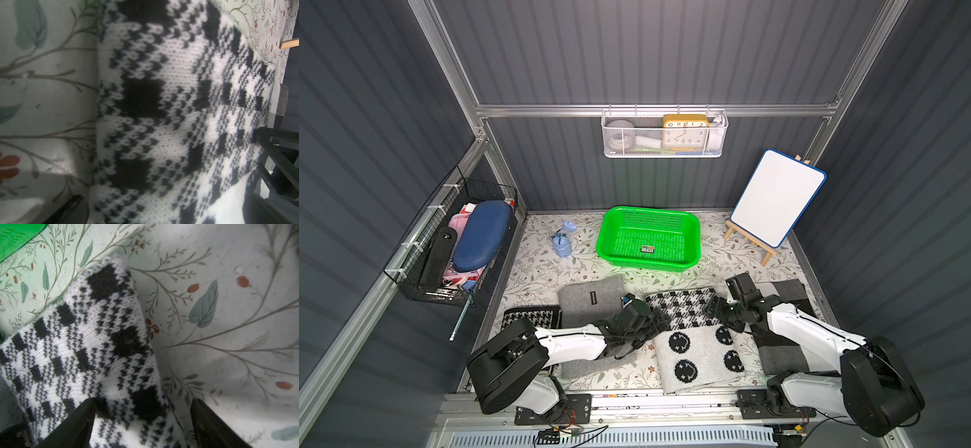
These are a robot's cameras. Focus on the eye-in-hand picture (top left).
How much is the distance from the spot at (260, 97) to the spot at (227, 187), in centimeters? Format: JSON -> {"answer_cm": 10}
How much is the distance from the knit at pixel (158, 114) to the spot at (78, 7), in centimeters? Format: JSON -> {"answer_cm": 7}
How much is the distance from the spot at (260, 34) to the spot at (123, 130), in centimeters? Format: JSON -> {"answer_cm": 31}
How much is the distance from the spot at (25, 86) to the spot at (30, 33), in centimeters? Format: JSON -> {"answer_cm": 2}
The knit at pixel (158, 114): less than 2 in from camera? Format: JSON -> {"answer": false}
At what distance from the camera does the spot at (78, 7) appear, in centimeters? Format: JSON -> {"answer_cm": 9}
